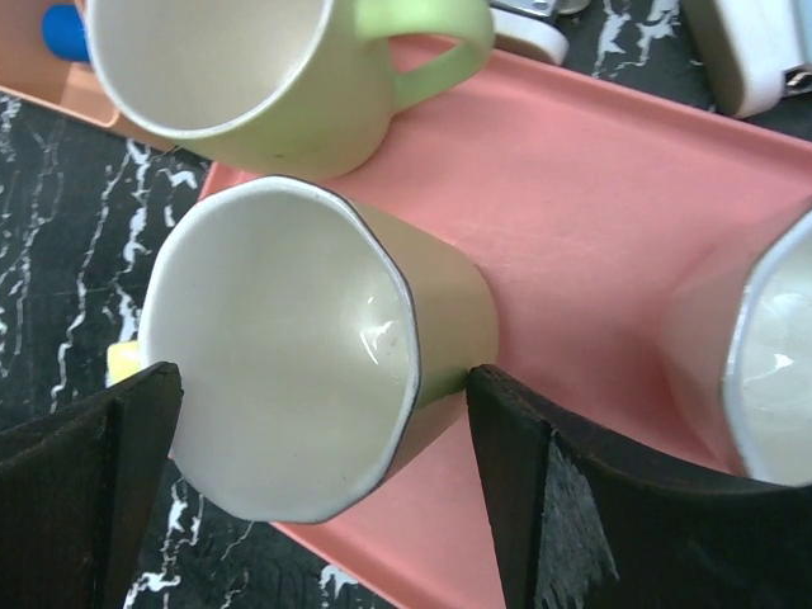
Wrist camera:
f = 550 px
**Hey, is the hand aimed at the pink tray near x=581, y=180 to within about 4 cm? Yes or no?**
no

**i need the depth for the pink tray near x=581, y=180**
I'd say 21.2 cm.

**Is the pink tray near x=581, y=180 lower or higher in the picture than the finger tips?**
In the picture, the pink tray near x=581, y=180 appears higher than the finger tips.

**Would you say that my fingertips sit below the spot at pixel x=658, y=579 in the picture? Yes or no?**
No.

